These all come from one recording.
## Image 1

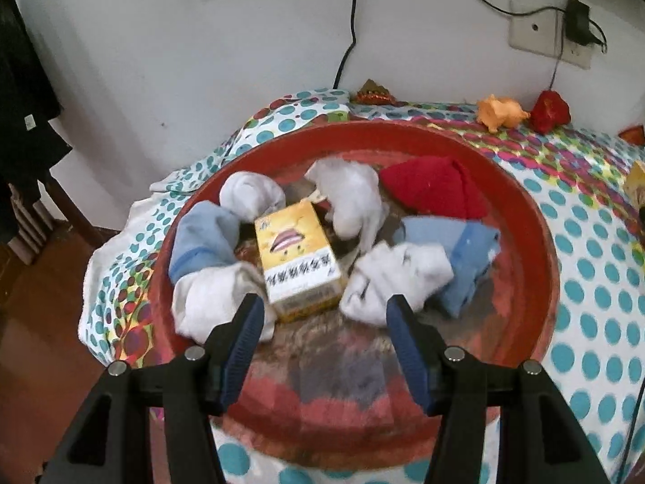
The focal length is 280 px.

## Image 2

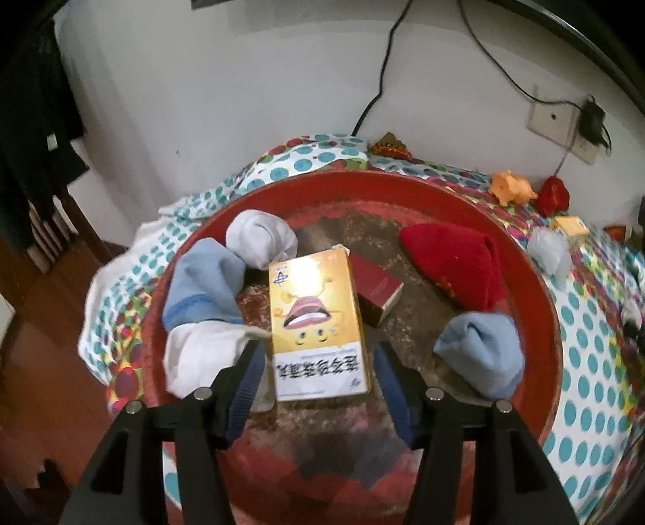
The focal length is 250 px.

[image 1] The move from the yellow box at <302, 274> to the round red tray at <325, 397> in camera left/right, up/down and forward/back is 1.5 centimeters right, 7.7 centimeters down and 2.7 centimeters back.
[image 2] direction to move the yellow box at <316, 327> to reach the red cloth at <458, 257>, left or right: right
